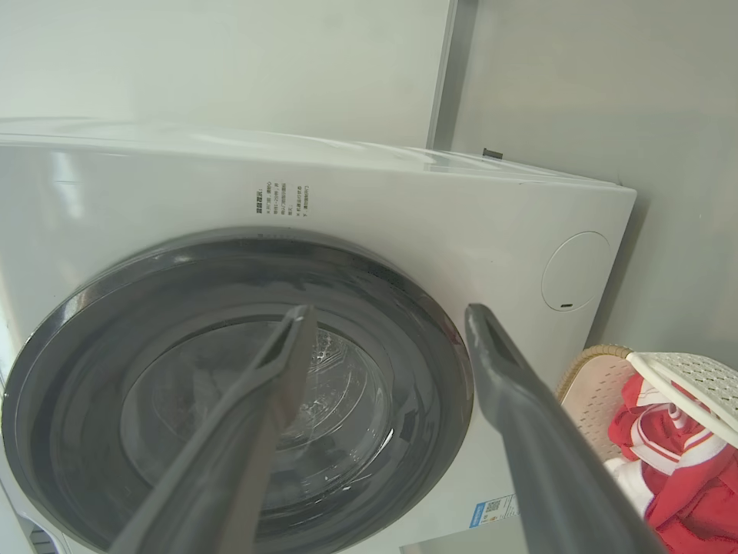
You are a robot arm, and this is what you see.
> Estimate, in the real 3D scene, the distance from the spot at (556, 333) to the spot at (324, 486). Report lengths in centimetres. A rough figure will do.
38 cm.
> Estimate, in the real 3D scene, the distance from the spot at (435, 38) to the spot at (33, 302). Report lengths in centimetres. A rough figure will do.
90 cm.
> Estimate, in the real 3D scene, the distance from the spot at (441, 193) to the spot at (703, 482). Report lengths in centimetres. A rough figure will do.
37 cm.
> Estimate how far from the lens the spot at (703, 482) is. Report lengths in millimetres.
301 mm.
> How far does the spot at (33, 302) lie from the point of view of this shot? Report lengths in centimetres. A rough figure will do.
35 cm.
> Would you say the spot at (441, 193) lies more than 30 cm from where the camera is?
Yes.
